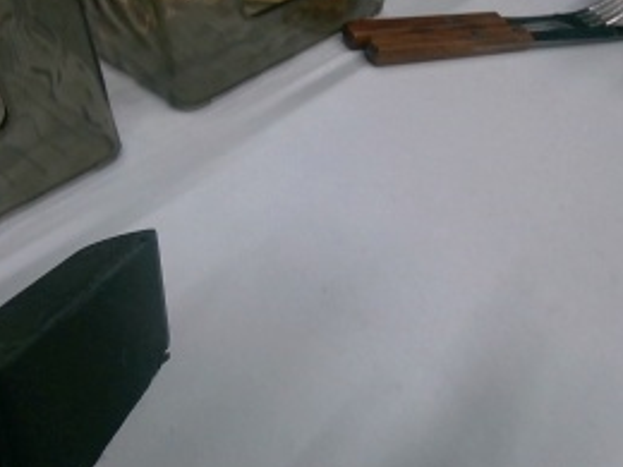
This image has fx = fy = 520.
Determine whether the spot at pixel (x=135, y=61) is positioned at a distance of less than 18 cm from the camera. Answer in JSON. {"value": false}
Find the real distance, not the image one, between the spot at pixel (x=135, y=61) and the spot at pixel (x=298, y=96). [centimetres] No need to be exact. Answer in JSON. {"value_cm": 7}
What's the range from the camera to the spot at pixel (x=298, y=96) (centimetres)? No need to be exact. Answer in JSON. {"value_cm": 24}
